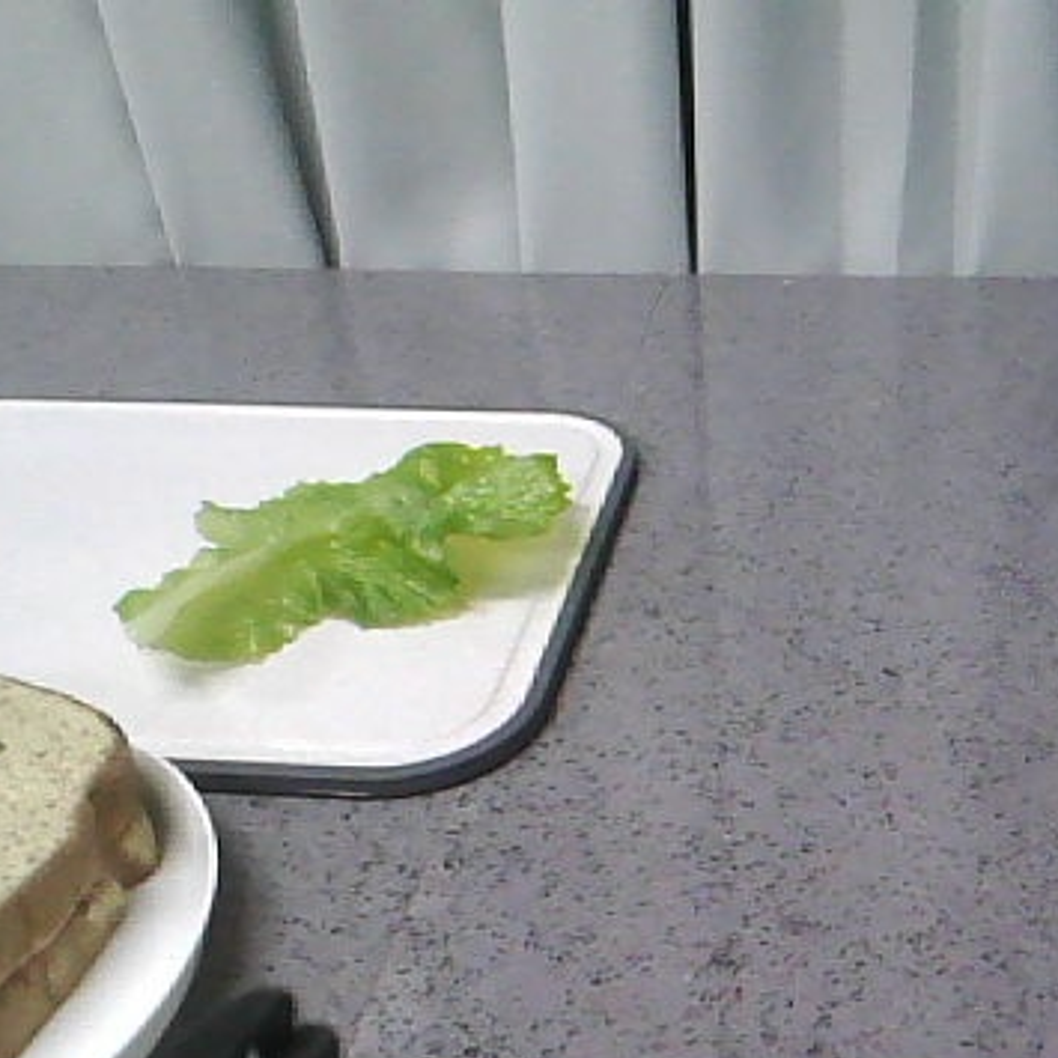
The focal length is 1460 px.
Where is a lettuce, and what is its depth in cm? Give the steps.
Location: (353, 549)
Endpoints: (119, 618), (570, 494)
Apparent size = √((570 - 119)² + (618 - 494)²) = 468 px
Actual size ≈ 15.0 cm
Distance = focal length × actual size / apparent size = 1460 × 15.0 / 468 = 46.8 cm
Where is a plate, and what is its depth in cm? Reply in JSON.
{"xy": [114, 1017], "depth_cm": 34.2}
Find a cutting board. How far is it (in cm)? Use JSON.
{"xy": [25, 537], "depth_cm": 53.9}
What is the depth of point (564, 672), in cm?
46.9
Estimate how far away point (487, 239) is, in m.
0.77
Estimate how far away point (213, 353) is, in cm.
68.9
